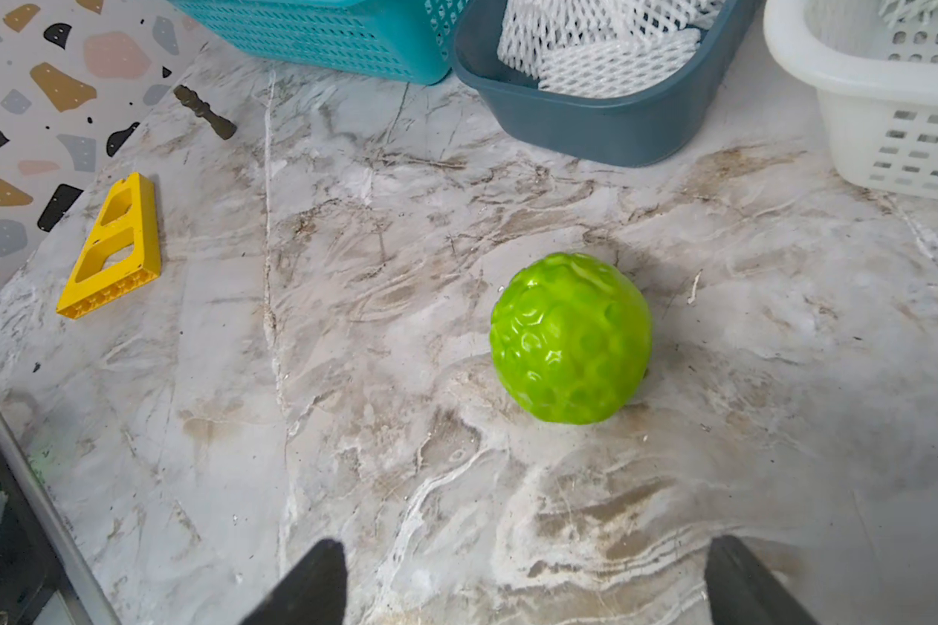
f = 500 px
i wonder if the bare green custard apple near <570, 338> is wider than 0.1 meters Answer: no
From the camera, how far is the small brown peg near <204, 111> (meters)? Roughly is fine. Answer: 0.45 meters
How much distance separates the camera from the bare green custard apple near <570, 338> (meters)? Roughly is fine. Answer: 0.20 meters
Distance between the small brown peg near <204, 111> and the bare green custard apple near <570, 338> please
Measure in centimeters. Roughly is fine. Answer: 43 centimeters
